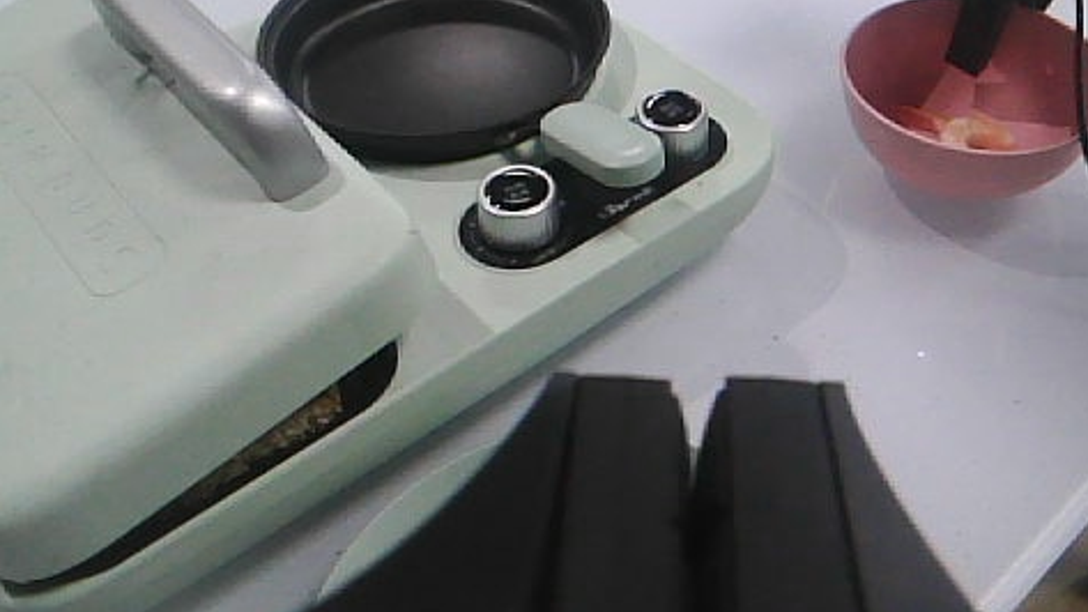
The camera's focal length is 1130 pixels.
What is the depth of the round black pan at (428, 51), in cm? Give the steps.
Physical size ≈ 16.2 cm
Edges: (258, 51), (603, 51)
Apparent size = 603 - 258 = 345 px
Depth = focal length × physical size / apparent size = 1130 × 16.2 / 345 = 53.1 cm
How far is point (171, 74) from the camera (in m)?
0.397
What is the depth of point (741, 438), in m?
0.102
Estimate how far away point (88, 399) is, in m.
0.347
